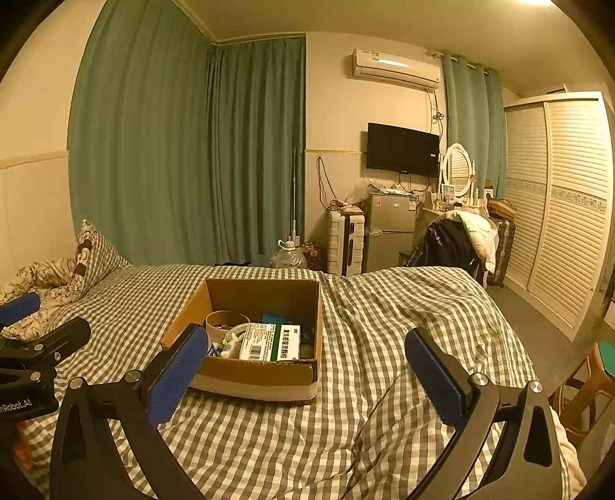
(1) Estimate the distance between the camera and the surface at (301, 154). (Unit: feet)
Solution: 6.7 feet
(2) Please tell me the depth of the surface at (136, 305) as seen from the camera. (Unit: feet)
Solution: 1.6 feet
(3) Tell me the distance from the camera to the surface at (284, 313). (Unit: feet)
Solution: 1.5 feet
(4) The surface at (464, 122) or the surface at (208, 301): which one is nearer the camera?
Solution: the surface at (208, 301)
(5) distance the surface at (464, 122) and the surface at (136, 305)
(Unit: feet)
Solution: 9.2 feet
(6) How much distance separates the camera from the surface at (241, 88)? (Unit: feet)
Solution: 6.0 feet
